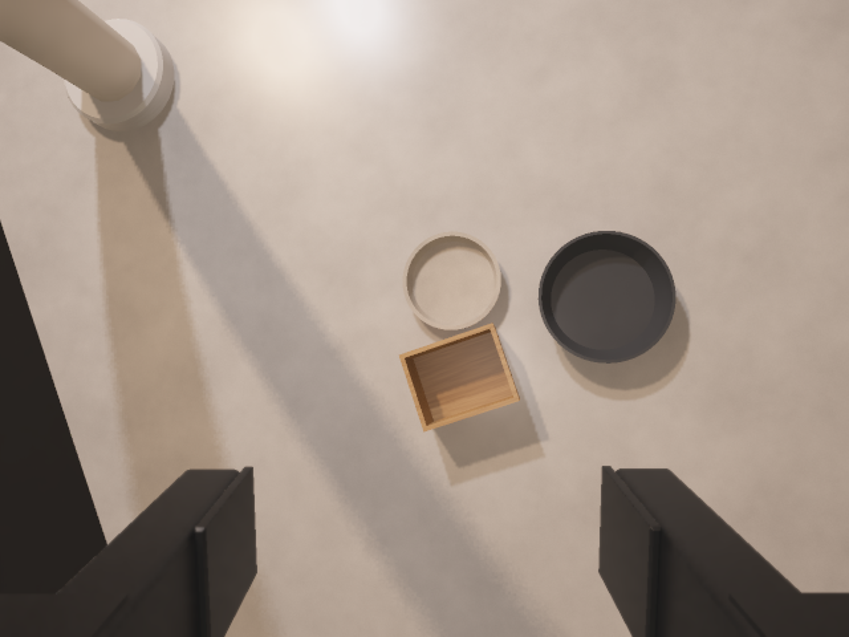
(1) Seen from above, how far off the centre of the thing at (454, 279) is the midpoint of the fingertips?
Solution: About 9.9 cm
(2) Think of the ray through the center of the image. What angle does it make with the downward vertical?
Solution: About 10 deg
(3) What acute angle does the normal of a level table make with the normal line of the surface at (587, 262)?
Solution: About 0 deg
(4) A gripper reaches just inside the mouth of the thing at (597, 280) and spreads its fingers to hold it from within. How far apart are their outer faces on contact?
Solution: About 8.9 cm
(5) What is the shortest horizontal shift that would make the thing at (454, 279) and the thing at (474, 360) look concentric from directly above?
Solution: About 7.2 cm
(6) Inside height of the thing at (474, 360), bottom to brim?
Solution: About 3.8 cm
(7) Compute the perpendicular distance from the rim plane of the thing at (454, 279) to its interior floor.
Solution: About 1.0 cm
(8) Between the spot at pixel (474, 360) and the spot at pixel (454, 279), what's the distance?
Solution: About 6.3 cm
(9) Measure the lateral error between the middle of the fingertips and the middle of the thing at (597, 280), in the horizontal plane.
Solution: About 11.1 cm
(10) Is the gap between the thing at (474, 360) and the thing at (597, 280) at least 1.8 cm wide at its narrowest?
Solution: Yes
